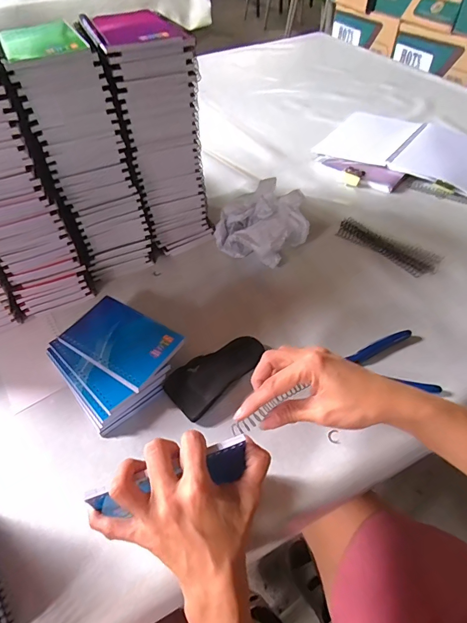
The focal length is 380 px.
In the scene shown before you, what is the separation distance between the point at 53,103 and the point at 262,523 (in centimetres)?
45.8

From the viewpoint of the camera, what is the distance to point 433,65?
58.32 inches

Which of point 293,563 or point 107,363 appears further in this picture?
point 293,563

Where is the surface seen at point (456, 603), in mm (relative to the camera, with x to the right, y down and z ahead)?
(230, 301, 392)

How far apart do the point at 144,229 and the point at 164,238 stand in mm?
47

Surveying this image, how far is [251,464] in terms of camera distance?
1.029 ft

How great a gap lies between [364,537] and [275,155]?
0.650 m

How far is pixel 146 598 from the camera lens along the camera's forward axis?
1.038ft

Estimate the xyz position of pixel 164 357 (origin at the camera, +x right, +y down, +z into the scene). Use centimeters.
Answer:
(-7.8, 5.2, 42.6)

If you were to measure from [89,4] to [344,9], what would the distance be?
1.242 m

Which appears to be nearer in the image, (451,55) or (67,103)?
(67,103)

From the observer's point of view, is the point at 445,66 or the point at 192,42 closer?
the point at 192,42

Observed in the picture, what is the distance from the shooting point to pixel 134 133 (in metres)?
0.456

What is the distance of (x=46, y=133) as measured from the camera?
40.6 cm

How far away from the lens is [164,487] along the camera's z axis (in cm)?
28.4

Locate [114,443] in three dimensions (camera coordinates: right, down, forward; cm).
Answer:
(-12.3, 13.6, 39.5)

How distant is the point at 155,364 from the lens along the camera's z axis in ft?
1.379

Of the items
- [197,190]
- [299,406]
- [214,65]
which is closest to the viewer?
[299,406]

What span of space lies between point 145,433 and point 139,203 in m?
0.292

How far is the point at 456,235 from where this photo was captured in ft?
1.877

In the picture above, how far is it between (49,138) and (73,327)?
0.694 ft

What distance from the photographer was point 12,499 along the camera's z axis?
14.31 inches

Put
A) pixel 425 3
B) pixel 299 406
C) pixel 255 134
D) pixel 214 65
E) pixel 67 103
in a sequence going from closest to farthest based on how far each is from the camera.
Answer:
pixel 299 406 → pixel 67 103 → pixel 255 134 → pixel 214 65 → pixel 425 3
